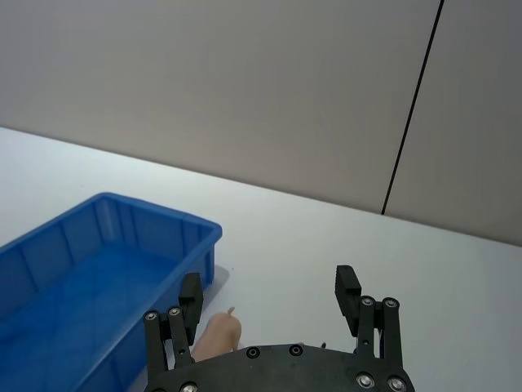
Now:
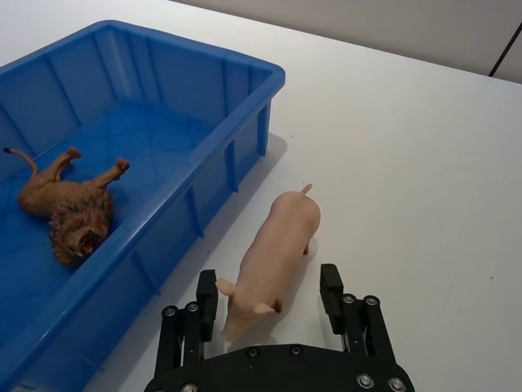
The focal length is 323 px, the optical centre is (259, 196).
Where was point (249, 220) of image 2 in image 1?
[197, 333]
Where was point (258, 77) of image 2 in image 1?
[205, 232]
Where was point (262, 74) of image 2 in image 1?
[207, 230]
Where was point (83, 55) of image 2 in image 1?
[84, 217]
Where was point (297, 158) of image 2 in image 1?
[235, 284]
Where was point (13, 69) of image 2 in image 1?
[38, 233]
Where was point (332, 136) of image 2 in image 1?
[262, 266]
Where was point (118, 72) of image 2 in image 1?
[107, 225]
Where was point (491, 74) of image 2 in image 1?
[382, 212]
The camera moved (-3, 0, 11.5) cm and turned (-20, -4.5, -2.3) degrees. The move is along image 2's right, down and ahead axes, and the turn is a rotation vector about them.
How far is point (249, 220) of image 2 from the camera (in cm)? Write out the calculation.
Match in image 1: (197, 333)
Lens distortion: small
With the camera's turn undone = (197, 333) rotated by (20, 4.5, 2.3) degrees = (224, 210)
Disparity in x = 224 − 249 = -25 px
Pixels from centre = 224 − 259 = -35 px
Depth = (focal length × move right − pixels from centre × move ahead) / disparity = (323 × (-3) − (-35) × 11.5) / (-25) = (-969 − (-402.5)) / (-25) = -566.5 / (-25) = 22.7 cm
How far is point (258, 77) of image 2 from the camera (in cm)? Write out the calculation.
Match in image 1: (205, 232)
Lens distortion: small
With the camera's turn undone = (205, 232) rotated by (20, 4.5, 2.3) degrees = (231, 116)
Disparity in y = 116 − 77 = 39 px
Pixels from centre = 116 − 196 = -80 px
Depth = (focal length × move down − pixels from centre × move ahead) / disparity = (323 × 0 − (-80) × 11.5) / 39 = (0 − (-920)) / 39 = 920 / 39 = 23.6 cm
